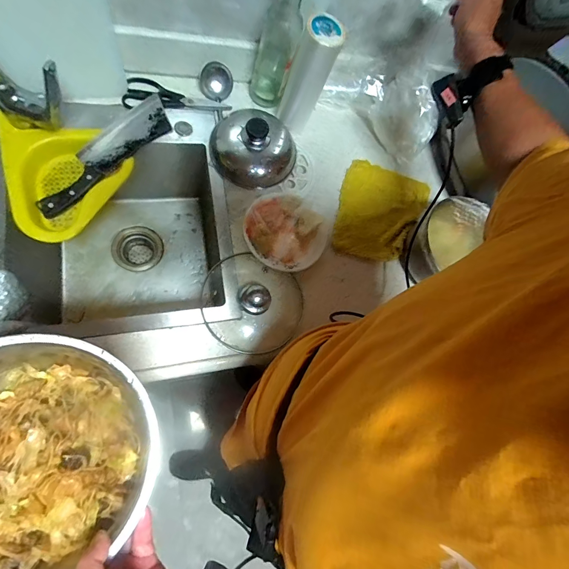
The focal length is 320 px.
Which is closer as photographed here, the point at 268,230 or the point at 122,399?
the point at 122,399

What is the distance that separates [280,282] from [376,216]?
0.887 feet

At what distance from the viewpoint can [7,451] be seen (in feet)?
0.964

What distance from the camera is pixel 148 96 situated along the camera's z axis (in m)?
0.650

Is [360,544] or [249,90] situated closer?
[360,544]

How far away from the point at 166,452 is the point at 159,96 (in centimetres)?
115.8

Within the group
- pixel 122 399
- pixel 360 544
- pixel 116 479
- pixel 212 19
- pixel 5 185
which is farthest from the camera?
pixel 212 19

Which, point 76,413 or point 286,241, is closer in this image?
point 76,413

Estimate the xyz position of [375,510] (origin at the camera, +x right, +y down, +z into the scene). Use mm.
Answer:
(51, 126, 181)

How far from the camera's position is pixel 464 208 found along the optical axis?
631mm

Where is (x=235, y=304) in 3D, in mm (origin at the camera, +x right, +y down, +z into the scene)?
(-88, 35, 580)

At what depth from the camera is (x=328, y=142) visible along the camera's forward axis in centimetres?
74.3

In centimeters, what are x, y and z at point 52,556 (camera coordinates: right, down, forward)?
(-20.9, 24.6, 29.2)

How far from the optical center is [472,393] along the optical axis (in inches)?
7.56

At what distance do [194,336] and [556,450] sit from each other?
484mm

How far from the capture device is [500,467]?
0.157 m

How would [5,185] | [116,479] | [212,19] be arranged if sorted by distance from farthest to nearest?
[212,19] → [5,185] → [116,479]

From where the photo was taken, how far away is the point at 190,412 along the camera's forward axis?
1303mm

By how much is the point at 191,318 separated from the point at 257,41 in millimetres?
555

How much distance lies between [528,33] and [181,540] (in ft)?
5.466

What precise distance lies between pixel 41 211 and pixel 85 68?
27.4cm

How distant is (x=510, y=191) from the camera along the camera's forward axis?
1.188 feet

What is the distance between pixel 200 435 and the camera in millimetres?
1284
